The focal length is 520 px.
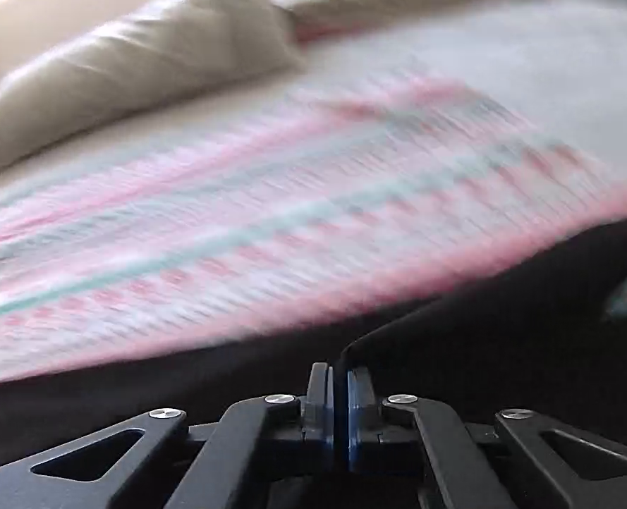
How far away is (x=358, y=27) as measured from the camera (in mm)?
908

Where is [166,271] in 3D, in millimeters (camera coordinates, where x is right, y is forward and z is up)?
(-97, 340, -11)

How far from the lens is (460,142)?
395mm

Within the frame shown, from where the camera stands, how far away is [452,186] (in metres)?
0.341

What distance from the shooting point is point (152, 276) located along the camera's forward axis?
338 mm

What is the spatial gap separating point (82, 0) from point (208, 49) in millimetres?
1638

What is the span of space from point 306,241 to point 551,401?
197 millimetres

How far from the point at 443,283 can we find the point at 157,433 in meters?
0.203

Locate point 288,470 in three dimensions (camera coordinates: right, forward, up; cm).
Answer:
(-0.5, 8.9, -3.9)

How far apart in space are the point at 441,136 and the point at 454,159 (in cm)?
4.5

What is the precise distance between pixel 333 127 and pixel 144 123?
34.1cm

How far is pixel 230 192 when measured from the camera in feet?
1.383

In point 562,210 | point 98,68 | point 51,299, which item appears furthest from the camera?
point 98,68

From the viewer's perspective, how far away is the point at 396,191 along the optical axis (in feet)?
1.162

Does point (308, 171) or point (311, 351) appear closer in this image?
point (311, 351)

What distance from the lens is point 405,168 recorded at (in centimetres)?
37.9

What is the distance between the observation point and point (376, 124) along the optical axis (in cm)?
46.6

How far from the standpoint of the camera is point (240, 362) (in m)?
0.238

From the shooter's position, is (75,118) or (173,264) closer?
(173,264)

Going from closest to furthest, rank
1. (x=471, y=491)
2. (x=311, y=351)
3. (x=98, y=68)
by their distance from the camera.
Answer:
(x=471, y=491) → (x=311, y=351) → (x=98, y=68)

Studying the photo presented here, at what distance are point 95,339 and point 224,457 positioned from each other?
0.249m

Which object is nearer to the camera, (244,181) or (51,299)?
(51,299)

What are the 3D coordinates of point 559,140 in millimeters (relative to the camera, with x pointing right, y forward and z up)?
(186, 362, 86)
